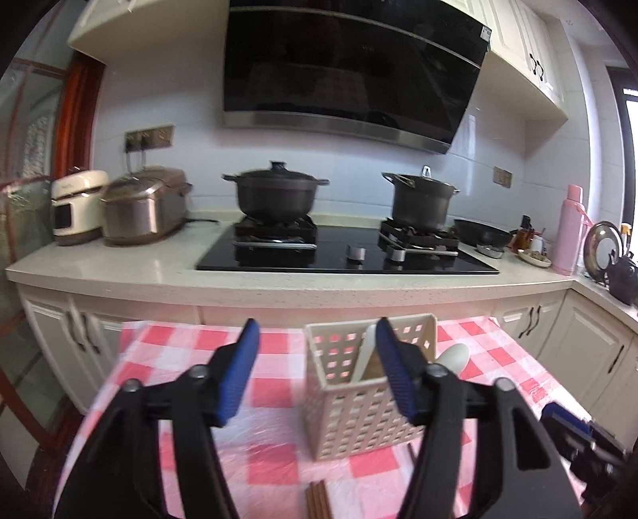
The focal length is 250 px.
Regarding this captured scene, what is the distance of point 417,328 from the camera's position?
10.20 inches

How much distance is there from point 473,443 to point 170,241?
81.0 centimetres

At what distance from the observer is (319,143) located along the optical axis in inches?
35.03

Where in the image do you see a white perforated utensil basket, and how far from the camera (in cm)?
(359, 415), 17.9 cm

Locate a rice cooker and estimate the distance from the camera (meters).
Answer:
[144,211], 0.535 meters

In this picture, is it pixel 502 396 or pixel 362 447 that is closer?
pixel 502 396

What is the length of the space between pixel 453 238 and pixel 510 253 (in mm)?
465

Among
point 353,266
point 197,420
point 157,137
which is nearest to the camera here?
point 197,420

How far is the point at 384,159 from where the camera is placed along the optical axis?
3.108 feet

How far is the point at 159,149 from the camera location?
78.2cm

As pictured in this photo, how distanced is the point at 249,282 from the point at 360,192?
0.709m

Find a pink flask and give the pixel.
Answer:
(570, 236)

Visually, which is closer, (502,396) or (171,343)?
(502,396)

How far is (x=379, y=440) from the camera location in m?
0.210

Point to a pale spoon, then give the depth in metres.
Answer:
(368, 351), 0.245 metres

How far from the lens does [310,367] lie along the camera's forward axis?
20.3cm

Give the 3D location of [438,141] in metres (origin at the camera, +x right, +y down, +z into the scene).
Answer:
(0.493, -0.498, 0.836)

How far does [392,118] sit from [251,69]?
524mm

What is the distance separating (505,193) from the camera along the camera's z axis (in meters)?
1.082

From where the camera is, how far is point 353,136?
0.896 meters

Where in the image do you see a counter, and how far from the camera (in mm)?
(278, 283), 433 mm

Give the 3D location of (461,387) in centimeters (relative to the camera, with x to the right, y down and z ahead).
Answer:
(4.7, 4.1, 6.4)
